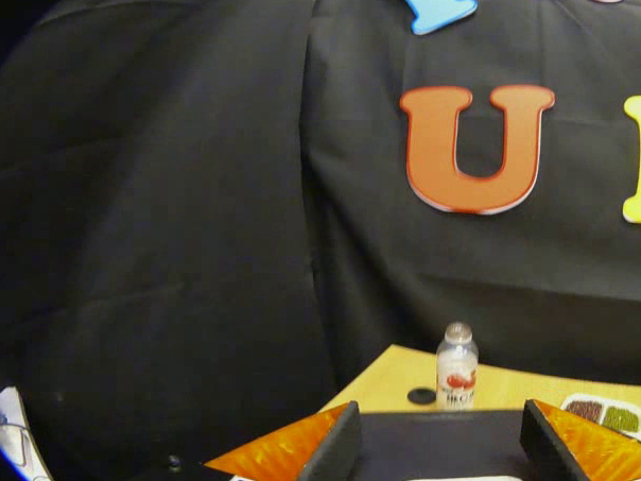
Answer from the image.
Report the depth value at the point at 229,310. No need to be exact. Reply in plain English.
The camera is 75cm from the point at 229,310.
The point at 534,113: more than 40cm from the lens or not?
yes
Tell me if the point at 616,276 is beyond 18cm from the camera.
yes
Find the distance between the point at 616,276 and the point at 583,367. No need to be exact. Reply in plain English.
I get 25cm.
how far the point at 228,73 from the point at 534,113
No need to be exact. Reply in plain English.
Close to 67cm.
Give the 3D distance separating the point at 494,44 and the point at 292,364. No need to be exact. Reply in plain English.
I get 99cm.
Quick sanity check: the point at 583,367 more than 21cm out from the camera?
yes
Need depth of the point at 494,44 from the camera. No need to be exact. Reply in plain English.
About 55cm.
